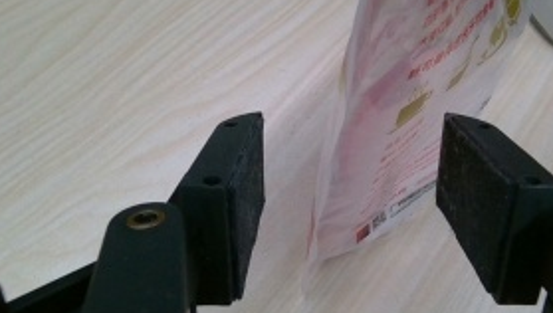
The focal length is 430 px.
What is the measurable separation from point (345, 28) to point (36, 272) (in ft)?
0.717

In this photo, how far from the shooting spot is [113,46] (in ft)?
0.897

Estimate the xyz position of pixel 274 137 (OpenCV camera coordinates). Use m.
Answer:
(0.000, -0.010, 0.238)

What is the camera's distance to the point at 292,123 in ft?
0.797

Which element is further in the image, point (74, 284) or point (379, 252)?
point (379, 252)

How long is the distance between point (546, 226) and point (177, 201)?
6.9cm

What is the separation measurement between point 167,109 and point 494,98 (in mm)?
194

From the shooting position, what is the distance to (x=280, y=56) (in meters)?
0.269

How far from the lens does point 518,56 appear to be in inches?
10.47

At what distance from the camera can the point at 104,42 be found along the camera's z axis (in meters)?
0.275

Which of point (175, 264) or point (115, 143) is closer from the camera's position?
point (175, 264)

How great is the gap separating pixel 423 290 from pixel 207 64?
176 mm

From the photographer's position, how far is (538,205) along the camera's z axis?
7.4 cm

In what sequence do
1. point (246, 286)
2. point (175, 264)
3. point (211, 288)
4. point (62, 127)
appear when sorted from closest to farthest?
point (175, 264) → point (211, 288) → point (246, 286) → point (62, 127)

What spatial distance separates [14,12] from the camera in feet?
0.946

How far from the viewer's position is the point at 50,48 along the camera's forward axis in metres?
0.273

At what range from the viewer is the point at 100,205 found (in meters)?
0.219

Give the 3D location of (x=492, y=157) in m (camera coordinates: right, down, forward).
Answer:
(0.044, 0.000, 0.083)

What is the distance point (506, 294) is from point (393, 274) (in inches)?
4.73

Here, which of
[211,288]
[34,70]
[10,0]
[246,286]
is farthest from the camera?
[10,0]

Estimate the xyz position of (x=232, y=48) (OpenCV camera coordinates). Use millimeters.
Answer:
(-26, -68, 272)

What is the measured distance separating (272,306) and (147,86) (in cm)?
14.4

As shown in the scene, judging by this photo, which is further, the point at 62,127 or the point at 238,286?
the point at 62,127
